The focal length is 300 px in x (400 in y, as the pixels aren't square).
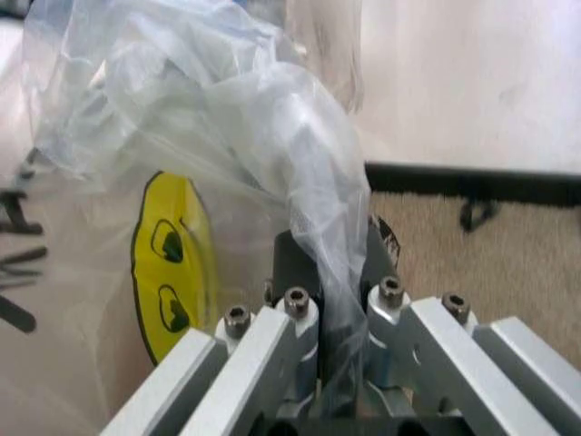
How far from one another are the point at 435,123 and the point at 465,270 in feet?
0.587

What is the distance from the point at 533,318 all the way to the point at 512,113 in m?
0.220

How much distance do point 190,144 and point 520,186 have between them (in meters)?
0.560

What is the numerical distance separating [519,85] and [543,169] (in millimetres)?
137

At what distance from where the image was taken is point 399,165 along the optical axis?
510 mm

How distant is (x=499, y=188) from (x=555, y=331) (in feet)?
0.598

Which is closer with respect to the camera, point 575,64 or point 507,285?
point 575,64

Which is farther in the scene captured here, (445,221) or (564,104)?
(445,221)

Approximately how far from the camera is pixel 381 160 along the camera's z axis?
51.1cm

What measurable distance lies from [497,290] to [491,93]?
0.216 m

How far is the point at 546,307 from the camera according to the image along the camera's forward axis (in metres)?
0.414

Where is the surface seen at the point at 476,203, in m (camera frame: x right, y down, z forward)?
(0.331, -0.023, 0.511)

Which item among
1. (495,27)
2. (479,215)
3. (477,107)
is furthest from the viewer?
(479,215)

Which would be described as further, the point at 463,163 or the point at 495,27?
the point at 463,163

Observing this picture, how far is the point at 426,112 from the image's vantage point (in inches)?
17.51

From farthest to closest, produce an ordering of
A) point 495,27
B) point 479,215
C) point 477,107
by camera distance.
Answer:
point 479,215
point 477,107
point 495,27

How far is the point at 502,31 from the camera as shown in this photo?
1.199ft

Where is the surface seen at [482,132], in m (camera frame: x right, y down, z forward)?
(0.300, -0.101, 0.447)

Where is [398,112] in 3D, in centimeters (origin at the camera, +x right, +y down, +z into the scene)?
(17.3, -12.5, 45.2)

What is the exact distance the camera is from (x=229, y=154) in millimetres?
128

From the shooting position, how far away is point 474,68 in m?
0.397

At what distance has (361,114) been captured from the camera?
466 millimetres

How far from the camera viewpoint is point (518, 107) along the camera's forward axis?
1.362ft
